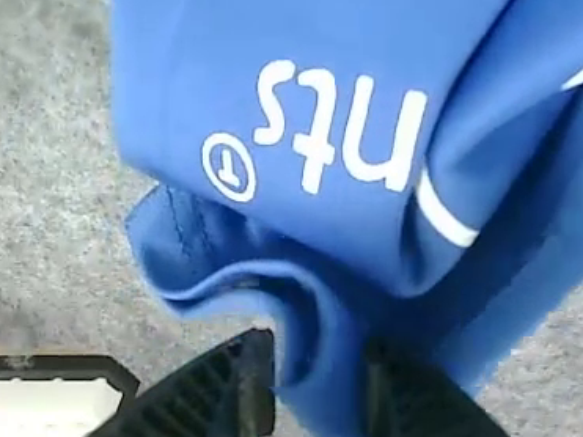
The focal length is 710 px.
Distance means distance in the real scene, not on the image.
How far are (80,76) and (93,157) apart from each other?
2.3 centimetres

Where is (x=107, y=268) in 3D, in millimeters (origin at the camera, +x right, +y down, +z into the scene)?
(-55, 15, 213)

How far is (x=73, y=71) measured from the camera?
0.177 meters

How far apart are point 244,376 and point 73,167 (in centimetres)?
9.9

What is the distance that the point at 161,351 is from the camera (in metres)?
0.230

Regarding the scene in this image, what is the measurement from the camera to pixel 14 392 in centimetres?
24.3

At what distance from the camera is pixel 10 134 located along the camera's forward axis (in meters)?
0.191

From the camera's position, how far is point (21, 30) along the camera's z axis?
0.173 meters

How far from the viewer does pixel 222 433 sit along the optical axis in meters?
0.108

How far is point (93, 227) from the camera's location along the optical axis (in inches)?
8.08

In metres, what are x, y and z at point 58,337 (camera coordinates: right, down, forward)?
(-0.076, 0.039, 0.235)

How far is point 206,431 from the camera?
0.104 m

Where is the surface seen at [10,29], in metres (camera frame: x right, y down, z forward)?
(-0.066, -0.045, 0.173)

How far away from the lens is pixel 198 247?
0.513 feet
